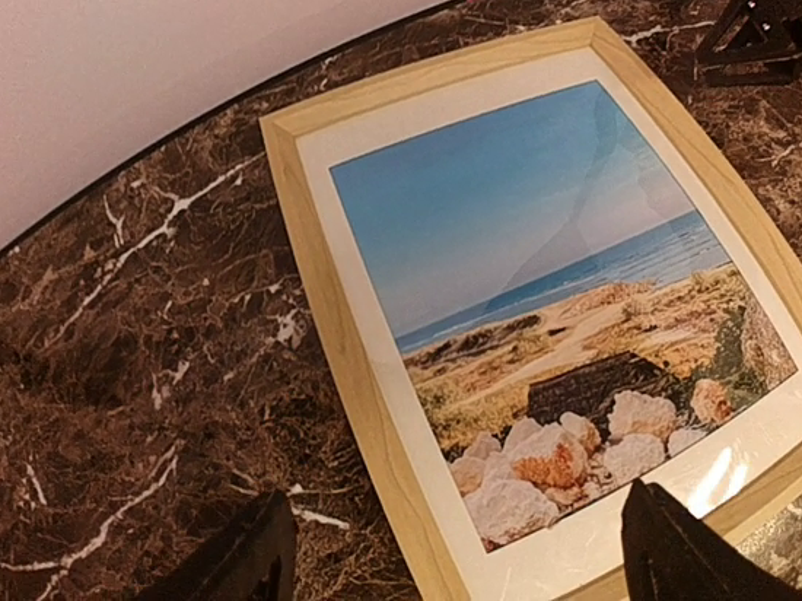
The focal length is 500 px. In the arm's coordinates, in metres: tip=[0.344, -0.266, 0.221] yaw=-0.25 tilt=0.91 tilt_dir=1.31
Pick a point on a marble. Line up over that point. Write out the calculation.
Marble: at (164, 388)
Going straight down, the gripper lands at: (454, 506)
Gap right in the image ≈ -0.213 m
Gap up in the image ≈ 0.070 m
Image right, in the arm's axes = (cos(yaw), sin(yaw)) = (cos(-0.25), sin(-0.25)) = (0.969, -0.247)
Image up, in the arm's axes = (-sin(yaw), cos(yaw)) = (0.247, 0.969)
Move = gap right × image right + gap up × image up = -0.213 × (0.969, -0.247) + 0.070 × (0.247, 0.969) = (-0.189, 0.120) m
New position = tip + move = (0.344, -0.266) + (-0.189, 0.120) = (0.155, -0.146) m
Length of the move = √((-0.189)² + 0.120²) = 0.224 m
Lined up before moving (within 0.02 m)? 0.224 ≥ 0.02, so no
